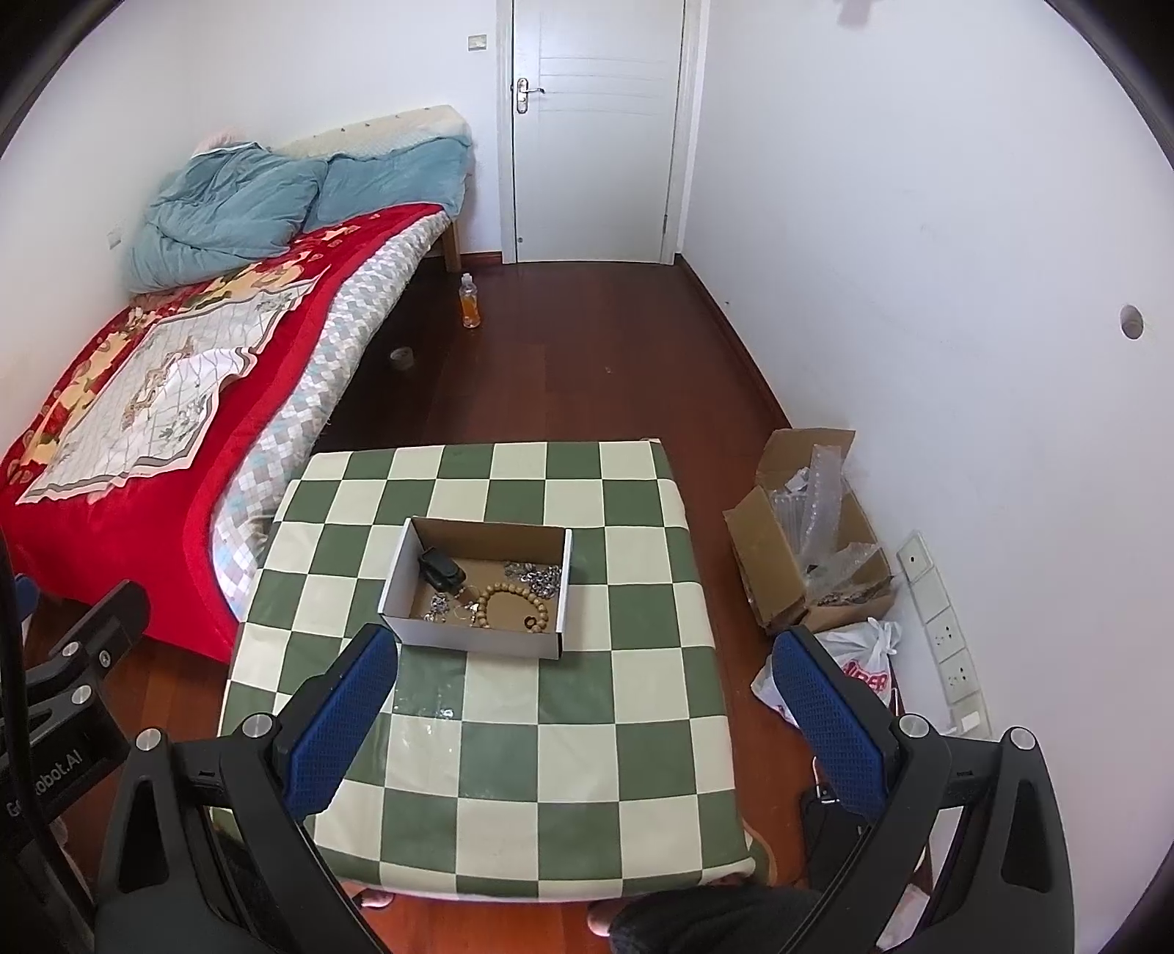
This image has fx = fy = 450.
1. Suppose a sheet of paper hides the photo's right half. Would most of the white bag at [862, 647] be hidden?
yes
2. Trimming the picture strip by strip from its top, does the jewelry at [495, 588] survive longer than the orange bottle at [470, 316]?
yes
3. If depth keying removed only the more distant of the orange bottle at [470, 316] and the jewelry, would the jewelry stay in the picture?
yes
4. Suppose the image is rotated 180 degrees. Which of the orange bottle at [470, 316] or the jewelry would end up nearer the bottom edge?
the orange bottle
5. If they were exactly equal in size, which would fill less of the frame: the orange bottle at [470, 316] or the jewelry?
the orange bottle
